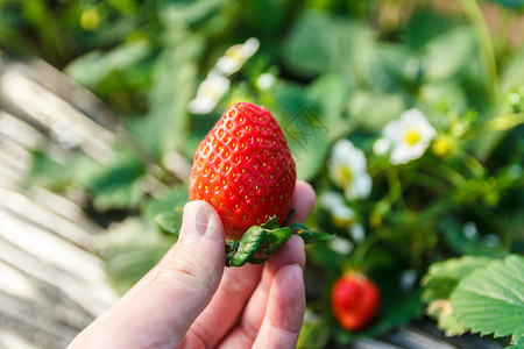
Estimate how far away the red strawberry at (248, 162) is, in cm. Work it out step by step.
Edges: (236, 103), (236, 239)
Real span ≈ 4.8 cm
Span in pixels = 239 - 103 = 136 px
Focal length ≈ 750 px
Distance = focal length × real span / span in pixels = 750 × 4.8 / 136 = 26.5 cm
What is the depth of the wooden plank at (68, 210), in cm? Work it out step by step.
Edges: (31, 188), (100, 229)
Real span ≈ 5.1 cm
Span in pixels = √((100 - 31)² + (229 - 188)²) = 80 px
Distance = focal length × real span / span in pixels = 750 × 5.1 / 80 = 47.8 cm
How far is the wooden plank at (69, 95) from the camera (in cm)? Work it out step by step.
Edges: (21, 62), (117, 125)
Real span ≈ 8.4 cm
Span in pixels = √((117 - 21)² + (125 - 62)²) = 115 px
Distance = focal length × real span / span in pixels = 750 × 8.4 / 115 = 54.8 cm
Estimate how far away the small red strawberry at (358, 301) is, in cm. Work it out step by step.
Edges: (352, 271), (352, 331)
Real span ≈ 3.0 cm
Span in pixels = 331 - 271 = 60 px
Distance = focal length × real span / span in pixels = 750 × 3.0 / 60 = 37.5 cm
